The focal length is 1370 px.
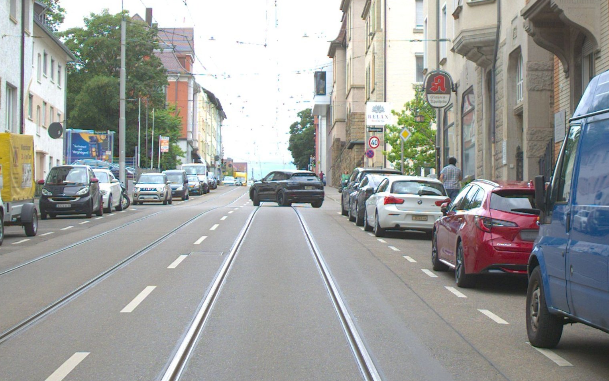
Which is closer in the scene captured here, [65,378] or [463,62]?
[65,378]

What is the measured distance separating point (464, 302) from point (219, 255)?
808cm

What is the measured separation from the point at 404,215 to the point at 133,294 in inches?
589

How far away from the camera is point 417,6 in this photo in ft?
260

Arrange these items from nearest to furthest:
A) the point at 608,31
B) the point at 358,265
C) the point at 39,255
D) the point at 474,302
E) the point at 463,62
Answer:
1. the point at 474,302
2. the point at 358,265
3. the point at 39,255
4. the point at 608,31
5. the point at 463,62

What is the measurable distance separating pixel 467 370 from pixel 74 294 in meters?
6.84

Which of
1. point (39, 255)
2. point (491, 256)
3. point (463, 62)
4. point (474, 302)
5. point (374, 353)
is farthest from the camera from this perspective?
point (463, 62)

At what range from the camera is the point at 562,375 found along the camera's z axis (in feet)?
34.0

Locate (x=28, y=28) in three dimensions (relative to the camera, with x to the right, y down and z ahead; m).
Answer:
(-9.70, -5.67, 47.85)

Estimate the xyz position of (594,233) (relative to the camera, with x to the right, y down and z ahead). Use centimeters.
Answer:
(216, 32, 1022)

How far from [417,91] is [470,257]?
61.1 meters

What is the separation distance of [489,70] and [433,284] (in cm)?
2201

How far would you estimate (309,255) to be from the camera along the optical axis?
23582mm

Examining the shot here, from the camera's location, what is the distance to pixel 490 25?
36.2 m

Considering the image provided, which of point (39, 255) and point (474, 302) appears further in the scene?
point (39, 255)

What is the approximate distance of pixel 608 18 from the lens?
80.8 feet

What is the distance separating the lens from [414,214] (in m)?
30.4

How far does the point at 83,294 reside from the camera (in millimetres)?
16009

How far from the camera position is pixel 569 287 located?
11082 millimetres

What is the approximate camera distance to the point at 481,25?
36.4m

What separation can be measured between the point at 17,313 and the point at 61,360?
338cm

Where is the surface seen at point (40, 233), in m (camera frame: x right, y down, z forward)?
(-5.70, 0.92, 29.38)
